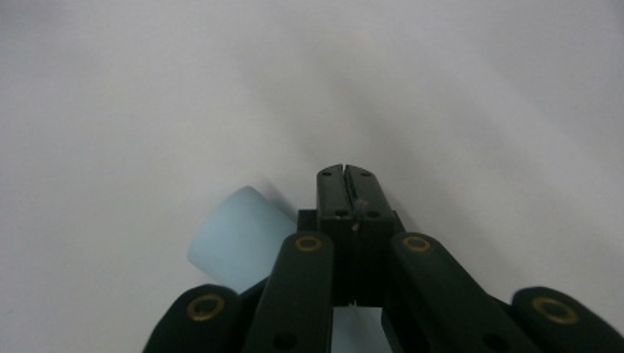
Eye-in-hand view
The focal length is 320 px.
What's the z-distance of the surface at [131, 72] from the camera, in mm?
141 mm, roughly.
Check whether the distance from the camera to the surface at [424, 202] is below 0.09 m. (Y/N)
N.
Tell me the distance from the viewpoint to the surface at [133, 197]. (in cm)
It's roughly 12.6 cm from the lens.
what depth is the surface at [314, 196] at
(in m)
Roughly 0.125 m.
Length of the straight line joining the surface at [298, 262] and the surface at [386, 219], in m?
That's roughly 0.024 m.
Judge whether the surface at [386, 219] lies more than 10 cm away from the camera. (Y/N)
N.
